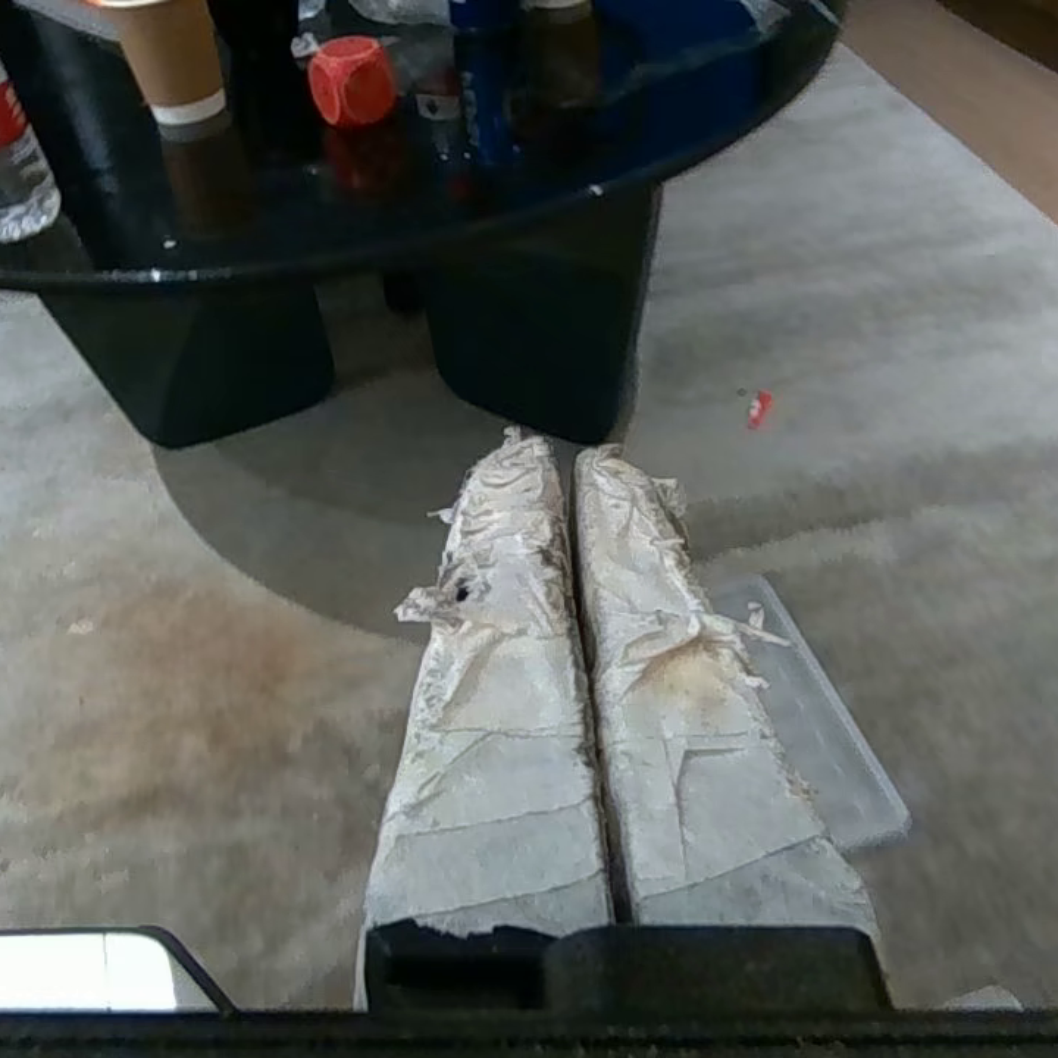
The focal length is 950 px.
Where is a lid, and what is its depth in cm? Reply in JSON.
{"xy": [830, 750], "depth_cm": 78.3}
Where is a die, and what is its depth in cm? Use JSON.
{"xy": [353, 80], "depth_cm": 68.3}
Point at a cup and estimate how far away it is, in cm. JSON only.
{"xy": [169, 60], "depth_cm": 71.4}
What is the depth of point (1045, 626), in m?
0.839
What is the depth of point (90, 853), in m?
0.799
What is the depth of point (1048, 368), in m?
1.066
